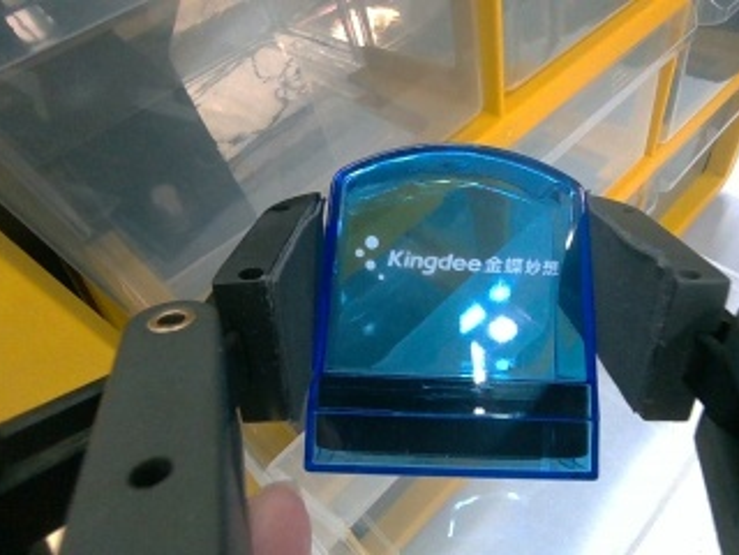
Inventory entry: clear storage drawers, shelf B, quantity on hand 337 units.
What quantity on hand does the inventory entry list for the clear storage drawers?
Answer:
337 units
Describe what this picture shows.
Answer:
A black two-jawed gripper holds a see-through blue plastic object printed with the Kingdee logo, in front of clear plastic bins, with a fingertip visible at the bottom edge.
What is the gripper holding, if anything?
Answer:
It is holding a translucent blue plastic item with white printing on it.
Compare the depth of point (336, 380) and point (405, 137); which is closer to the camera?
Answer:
point (336, 380)
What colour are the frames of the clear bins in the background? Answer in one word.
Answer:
Yellow
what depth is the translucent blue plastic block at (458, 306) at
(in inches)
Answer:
3.8
